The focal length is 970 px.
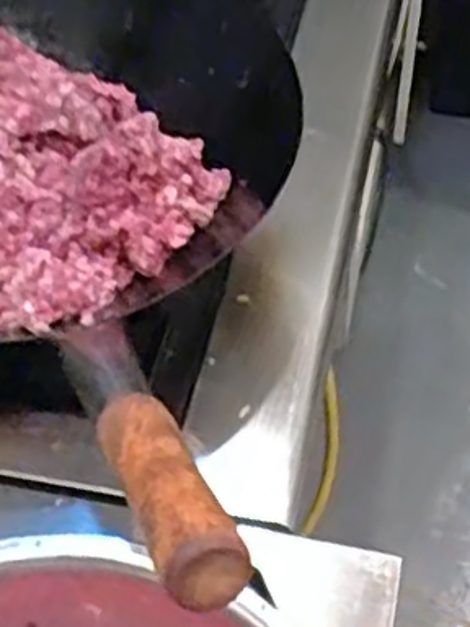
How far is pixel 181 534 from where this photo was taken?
1.119ft

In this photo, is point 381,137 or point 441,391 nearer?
point 441,391

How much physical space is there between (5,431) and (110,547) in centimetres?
19.3

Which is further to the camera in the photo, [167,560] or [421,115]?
[421,115]

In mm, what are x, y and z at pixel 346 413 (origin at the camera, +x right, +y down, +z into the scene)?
(172, 154, 1478)

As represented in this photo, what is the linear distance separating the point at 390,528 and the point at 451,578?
11.4 centimetres

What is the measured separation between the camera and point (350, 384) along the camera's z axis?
150.6 centimetres

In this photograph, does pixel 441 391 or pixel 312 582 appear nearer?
pixel 312 582

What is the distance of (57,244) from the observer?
61.5 cm

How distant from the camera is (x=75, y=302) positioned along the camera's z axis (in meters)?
0.609

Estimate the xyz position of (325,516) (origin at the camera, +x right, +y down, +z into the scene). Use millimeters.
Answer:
(130, 291, 1364)

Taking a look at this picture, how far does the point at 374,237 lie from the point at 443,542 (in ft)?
1.903

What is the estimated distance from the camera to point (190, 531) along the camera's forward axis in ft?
1.119

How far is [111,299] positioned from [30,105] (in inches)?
4.98

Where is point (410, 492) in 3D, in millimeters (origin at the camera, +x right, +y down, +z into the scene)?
(265, 268, 1431)

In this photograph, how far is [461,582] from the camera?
1.353 meters

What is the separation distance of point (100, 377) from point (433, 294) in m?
1.274

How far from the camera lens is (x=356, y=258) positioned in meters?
1.639

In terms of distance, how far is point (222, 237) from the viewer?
0.658 meters

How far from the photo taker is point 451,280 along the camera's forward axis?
1.703 metres

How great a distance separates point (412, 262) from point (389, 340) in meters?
0.197

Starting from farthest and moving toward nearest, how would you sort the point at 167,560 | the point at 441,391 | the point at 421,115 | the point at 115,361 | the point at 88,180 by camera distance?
the point at 421,115
the point at 441,391
the point at 88,180
the point at 115,361
the point at 167,560

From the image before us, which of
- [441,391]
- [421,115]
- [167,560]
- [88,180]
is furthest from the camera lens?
[421,115]
